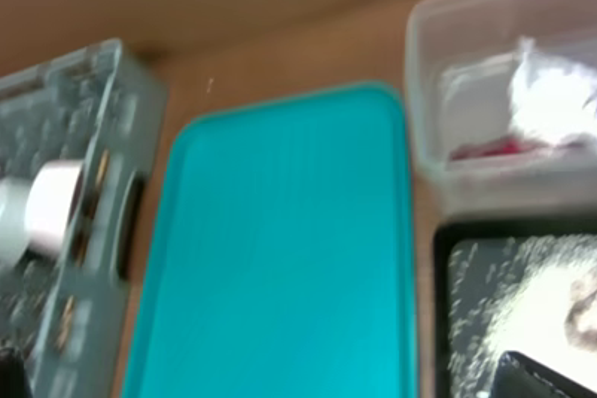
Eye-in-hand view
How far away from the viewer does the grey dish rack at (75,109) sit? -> Depth: 735 mm.
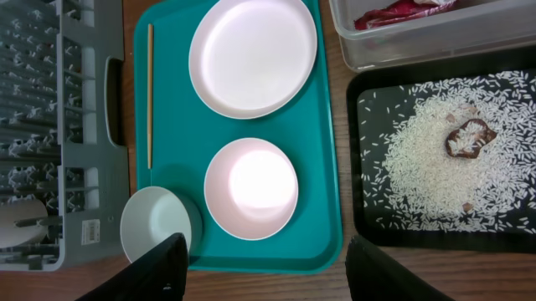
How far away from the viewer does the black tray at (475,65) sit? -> Depth: 286 mm.
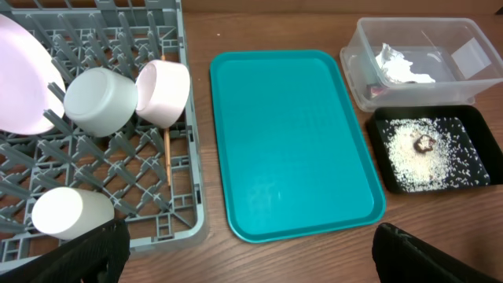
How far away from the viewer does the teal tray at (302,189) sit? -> Depth: 484 mm.
